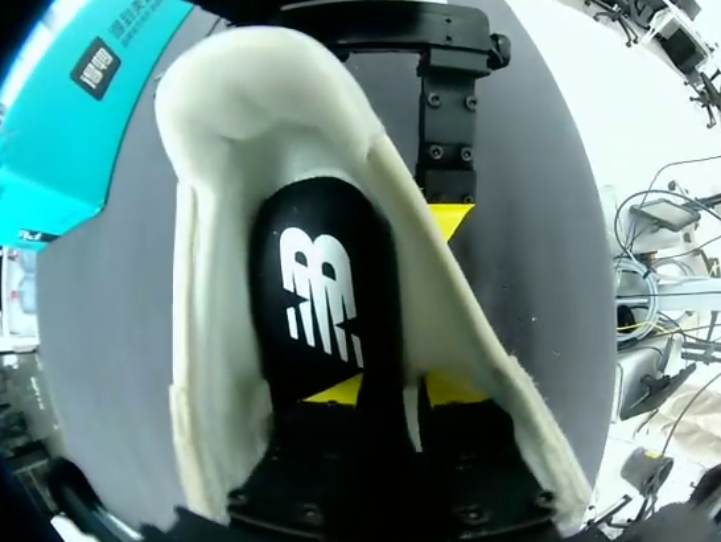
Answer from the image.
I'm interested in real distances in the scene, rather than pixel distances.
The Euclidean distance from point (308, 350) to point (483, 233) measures four inches.
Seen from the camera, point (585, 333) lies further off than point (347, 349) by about one inch.
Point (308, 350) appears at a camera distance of four inches.
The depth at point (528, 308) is five inches.
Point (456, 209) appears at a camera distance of four inches.
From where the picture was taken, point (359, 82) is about six inches away.
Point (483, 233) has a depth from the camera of six inches.
